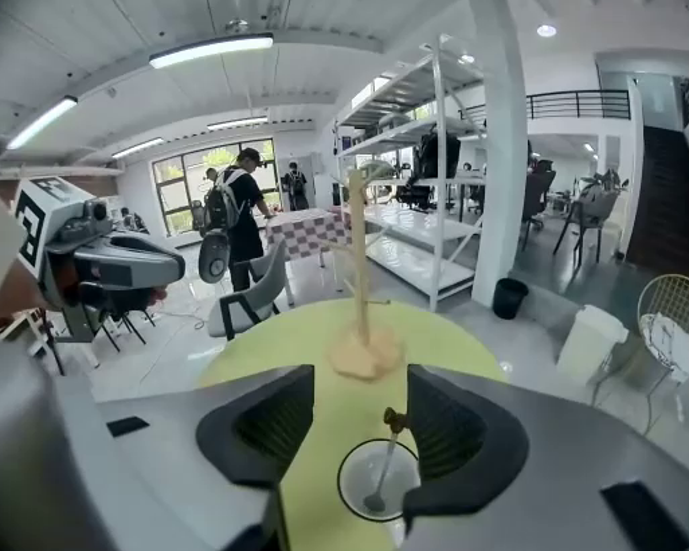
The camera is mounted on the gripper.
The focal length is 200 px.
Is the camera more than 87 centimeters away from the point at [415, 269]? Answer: Yes
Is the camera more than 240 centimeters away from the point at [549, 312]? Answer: No
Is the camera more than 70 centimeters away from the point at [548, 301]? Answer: Yes
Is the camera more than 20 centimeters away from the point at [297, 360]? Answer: Yes
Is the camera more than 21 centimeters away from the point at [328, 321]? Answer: Yes
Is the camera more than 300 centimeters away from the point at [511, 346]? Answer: No
